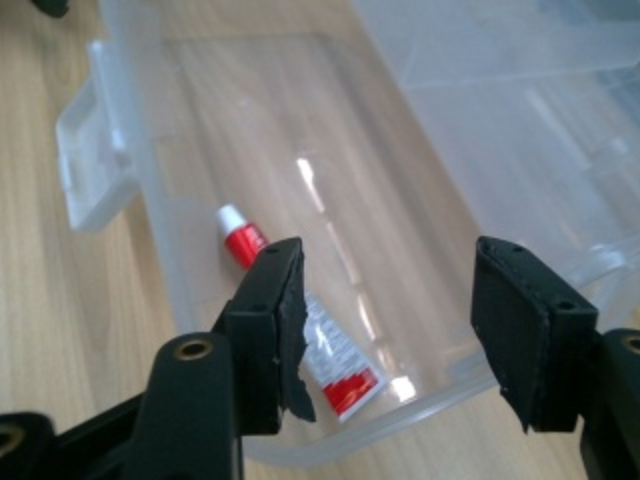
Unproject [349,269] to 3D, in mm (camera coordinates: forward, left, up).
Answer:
(273, -19, -18)

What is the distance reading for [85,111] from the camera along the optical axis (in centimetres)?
21.6

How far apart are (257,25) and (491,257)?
349 mm

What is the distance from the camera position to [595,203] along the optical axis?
0.330m

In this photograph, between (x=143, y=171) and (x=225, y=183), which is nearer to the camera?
(x=143, y=171)

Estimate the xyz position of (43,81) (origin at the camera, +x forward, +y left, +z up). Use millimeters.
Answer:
(307, 186, 108)

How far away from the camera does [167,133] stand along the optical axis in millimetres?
302

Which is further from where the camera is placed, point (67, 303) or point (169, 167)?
point (169, 167)

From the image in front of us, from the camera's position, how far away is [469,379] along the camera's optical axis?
25.1 cm

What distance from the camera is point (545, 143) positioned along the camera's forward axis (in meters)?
0.355

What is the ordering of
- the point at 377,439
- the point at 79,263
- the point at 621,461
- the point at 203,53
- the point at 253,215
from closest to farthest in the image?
the point at 621,461 < the point at 377,439 < the point at 79,263 < the point at 253,215 < the point at 203,53

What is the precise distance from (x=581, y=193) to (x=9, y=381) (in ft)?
1.278

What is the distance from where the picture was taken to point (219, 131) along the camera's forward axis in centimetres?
30.9

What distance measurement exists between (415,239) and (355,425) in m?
0.125

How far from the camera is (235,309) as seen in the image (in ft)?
0.247

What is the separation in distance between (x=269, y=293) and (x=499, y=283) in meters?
0.045

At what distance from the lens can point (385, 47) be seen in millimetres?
386

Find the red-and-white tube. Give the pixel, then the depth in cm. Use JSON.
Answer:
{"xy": [331, 351], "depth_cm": 23.5}
